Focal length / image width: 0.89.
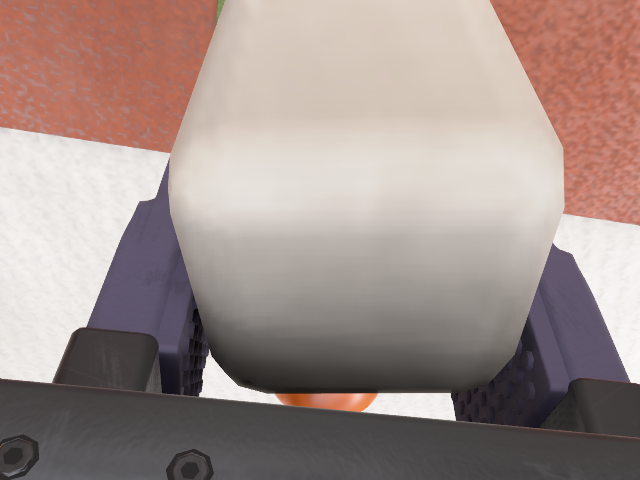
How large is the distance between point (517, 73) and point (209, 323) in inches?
2.13

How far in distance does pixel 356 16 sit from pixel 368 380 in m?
0.054

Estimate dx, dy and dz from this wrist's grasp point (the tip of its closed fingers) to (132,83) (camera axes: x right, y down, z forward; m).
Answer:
(-0.109, -0.082, 0.185)

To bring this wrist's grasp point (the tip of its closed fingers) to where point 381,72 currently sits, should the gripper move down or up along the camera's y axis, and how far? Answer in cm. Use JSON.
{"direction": "up", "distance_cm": 1.7}

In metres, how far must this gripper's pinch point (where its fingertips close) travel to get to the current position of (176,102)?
0.224

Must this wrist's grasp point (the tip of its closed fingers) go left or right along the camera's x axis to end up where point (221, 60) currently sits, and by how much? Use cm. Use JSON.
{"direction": "left", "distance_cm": 1.9}

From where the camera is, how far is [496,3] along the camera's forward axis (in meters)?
0.283

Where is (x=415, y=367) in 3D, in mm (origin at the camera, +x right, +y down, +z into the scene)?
(14, 18, 83)

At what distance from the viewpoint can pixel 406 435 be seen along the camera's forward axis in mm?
66

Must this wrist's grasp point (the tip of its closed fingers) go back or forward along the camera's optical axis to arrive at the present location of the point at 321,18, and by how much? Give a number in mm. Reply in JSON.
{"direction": "back", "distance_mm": 46}

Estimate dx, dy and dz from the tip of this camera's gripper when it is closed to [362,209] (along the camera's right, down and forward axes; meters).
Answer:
(-0.001, 0.001, -0.068)

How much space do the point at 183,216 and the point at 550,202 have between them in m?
0.042

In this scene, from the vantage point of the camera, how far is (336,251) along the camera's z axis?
0.219 ft

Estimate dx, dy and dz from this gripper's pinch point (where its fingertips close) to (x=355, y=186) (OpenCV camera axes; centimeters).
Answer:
(-0.1, -0.2, -6.8)

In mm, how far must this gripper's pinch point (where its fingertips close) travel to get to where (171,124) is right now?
232

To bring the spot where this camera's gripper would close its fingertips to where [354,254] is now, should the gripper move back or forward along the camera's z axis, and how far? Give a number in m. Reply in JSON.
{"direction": "back", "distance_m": 0.064}

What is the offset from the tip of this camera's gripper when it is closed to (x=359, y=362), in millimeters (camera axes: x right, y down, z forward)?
(0, 22, -49)

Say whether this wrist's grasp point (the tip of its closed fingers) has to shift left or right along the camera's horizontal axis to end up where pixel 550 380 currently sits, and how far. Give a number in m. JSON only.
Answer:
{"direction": "right", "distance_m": 0.029}

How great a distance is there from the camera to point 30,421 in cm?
6.1

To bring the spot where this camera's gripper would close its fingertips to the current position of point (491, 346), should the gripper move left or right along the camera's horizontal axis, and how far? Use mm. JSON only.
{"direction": "right", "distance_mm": 19}
